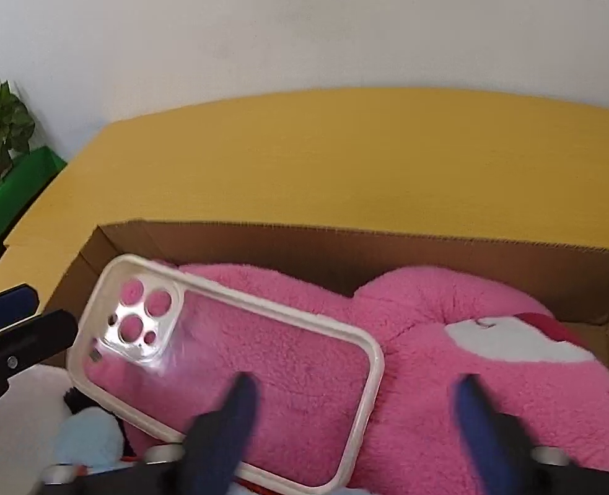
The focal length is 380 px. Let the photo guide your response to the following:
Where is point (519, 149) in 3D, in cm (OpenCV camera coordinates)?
(24.3, -11.9, 37.9)

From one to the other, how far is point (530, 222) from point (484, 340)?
0.699 feet

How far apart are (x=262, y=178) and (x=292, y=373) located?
0.327 meters

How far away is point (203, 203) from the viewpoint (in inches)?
17.70

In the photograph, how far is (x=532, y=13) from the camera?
0.377 m

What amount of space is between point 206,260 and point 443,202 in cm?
22.5

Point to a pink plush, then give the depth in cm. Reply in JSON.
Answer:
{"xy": [423, 378], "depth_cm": 14.1}

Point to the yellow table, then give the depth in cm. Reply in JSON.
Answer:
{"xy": [361, 162], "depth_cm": 42.6}

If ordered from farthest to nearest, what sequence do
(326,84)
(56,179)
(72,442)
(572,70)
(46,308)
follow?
(56,179), (326,84), (572,70), (46,308), (72,442)

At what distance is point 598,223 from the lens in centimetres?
28.4

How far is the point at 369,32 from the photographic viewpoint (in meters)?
0.495

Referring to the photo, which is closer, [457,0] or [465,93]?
[457,0]

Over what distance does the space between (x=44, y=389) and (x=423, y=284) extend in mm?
231

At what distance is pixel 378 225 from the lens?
0.349 m

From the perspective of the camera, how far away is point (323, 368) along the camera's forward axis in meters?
0.159

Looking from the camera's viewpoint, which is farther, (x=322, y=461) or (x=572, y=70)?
(x=572, y=70)

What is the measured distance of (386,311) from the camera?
188 millimetres

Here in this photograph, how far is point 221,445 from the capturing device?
8.2 centimetres

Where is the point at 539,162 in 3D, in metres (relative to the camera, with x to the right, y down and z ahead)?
(0.257, -0.101, 0.359)

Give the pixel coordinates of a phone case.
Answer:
[237, 366]
